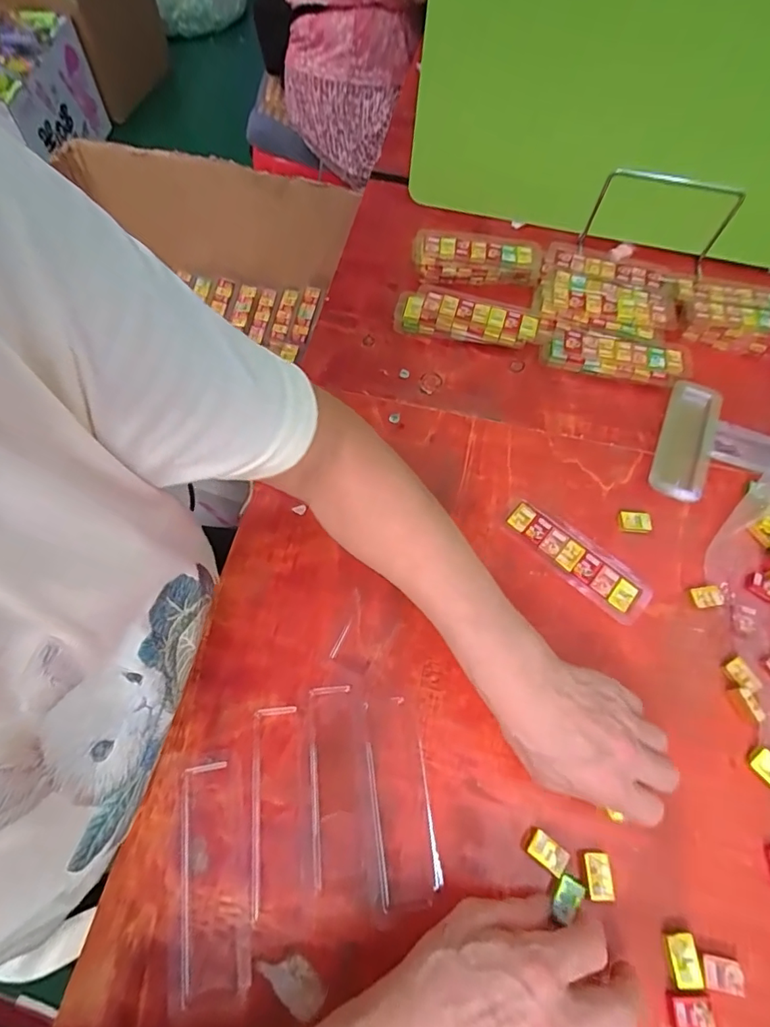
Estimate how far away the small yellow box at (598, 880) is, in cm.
32.3
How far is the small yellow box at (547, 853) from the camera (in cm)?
32.9
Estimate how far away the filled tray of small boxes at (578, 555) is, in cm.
42.4
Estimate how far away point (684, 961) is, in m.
0.304
